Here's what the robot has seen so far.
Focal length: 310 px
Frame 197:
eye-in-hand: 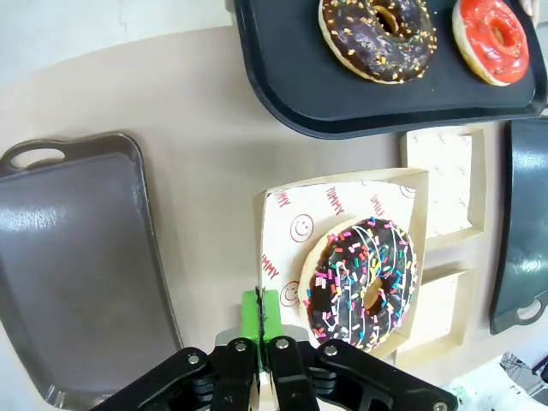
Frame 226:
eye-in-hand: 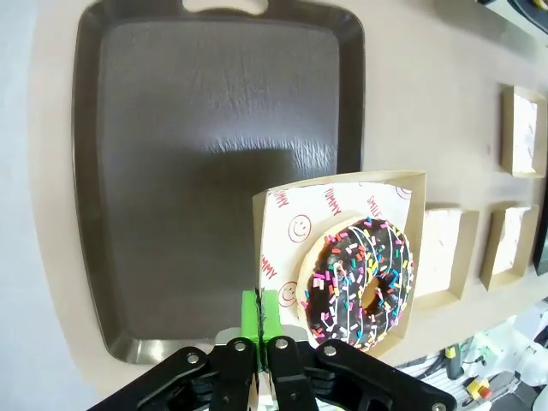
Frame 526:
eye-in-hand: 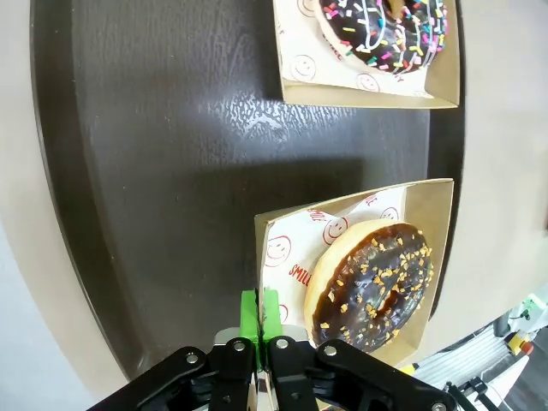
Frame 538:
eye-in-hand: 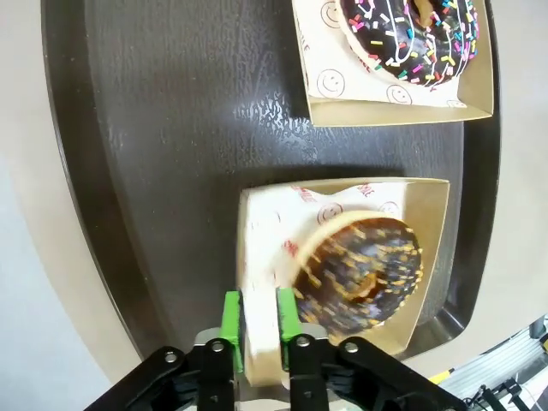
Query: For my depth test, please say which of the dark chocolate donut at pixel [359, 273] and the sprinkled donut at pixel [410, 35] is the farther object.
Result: The dark chocolate donut.
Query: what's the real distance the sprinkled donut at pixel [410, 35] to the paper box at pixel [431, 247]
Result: 0.141 m.
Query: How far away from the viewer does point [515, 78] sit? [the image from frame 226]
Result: 0.389 m.
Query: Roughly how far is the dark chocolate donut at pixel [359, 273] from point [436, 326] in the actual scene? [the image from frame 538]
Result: 0.151 m.
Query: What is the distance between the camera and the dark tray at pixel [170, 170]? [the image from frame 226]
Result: 0.296 m.
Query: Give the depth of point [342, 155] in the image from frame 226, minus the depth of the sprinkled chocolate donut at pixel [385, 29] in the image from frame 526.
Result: 0.186 m.
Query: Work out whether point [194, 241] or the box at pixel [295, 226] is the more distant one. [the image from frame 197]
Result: Point [194, 241].
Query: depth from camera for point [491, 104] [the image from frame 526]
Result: 0.241 m.
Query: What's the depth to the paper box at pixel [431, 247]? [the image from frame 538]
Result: 0.198 m.
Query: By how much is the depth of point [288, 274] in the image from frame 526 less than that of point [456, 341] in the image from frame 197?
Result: 0.254 m.
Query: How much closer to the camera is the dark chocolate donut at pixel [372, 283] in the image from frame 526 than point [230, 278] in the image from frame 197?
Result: 0.210 m.
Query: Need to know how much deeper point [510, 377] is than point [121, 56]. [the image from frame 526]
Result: 0.644 m.
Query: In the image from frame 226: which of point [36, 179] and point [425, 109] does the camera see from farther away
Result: Point [425, 109].
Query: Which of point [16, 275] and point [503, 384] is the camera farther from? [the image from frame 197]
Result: Point [503, 384].
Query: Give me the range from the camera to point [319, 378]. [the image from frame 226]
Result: 0.092 m.
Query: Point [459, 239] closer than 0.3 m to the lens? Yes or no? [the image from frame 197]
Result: No.
